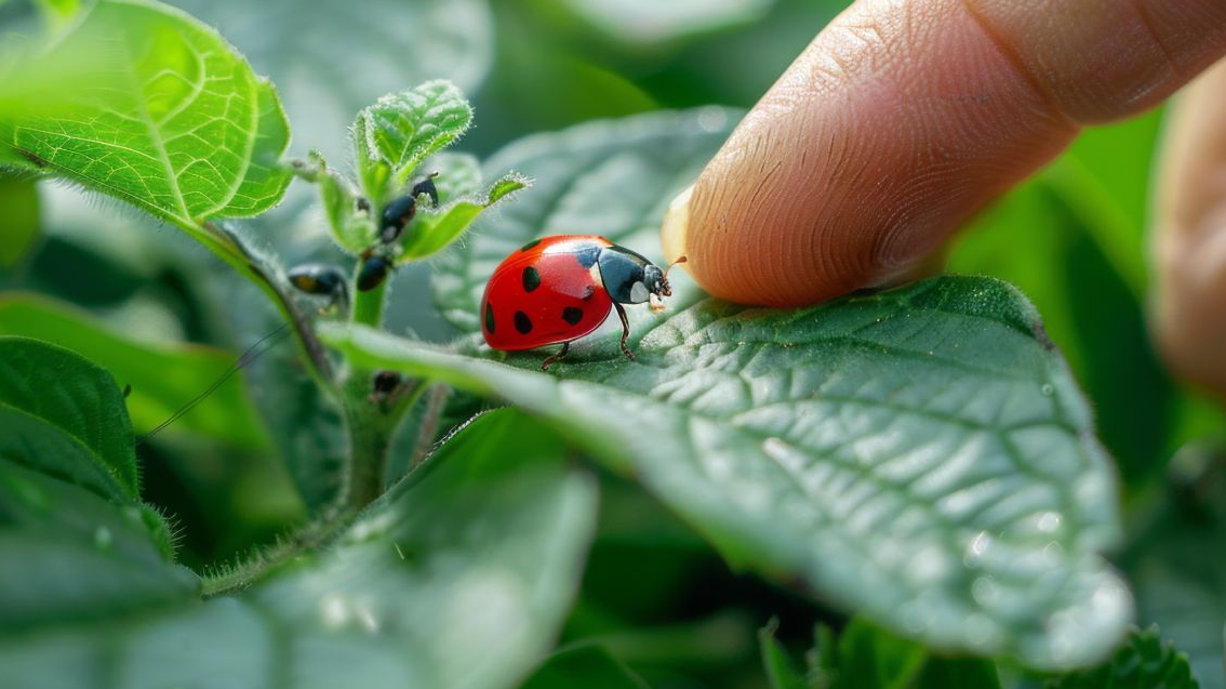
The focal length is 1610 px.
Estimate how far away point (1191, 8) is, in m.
0.095
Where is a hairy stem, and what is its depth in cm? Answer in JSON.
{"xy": [271, 291], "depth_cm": 8.4}
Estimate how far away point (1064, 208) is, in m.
0.126
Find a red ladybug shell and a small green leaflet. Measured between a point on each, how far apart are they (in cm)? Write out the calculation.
Red ladybug shell: at (545, 294), depth ≈ 8.5 cm
Small green leaflet: at (816, 420), depth ≈ 7.3 cm
Offset across the image ≈ 1.4 cm
Depth offset = 8.5 - 7.3 = 1.2 cm
Distance = √(offset across the image² + depth offset²) = √(1.4² + 1.2²) = 1.8 cm
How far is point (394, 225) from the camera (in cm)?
8.2
